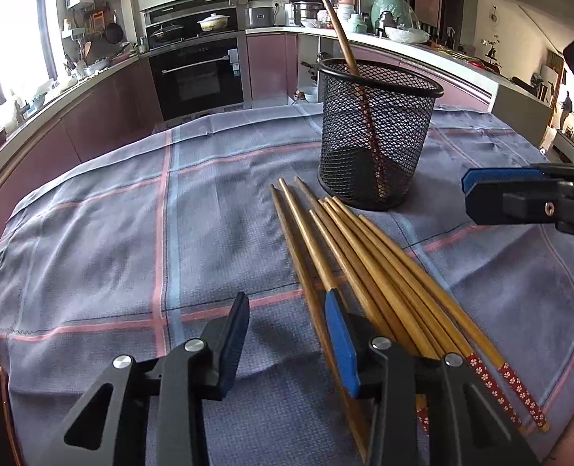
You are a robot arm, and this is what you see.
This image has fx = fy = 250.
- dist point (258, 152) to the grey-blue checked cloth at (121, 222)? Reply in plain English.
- roughly 14.6 cm
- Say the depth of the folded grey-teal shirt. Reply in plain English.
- I can't tell, because I don't see any folded grey-teal shirt.
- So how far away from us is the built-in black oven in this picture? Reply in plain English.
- The depth is 176.2 cm.
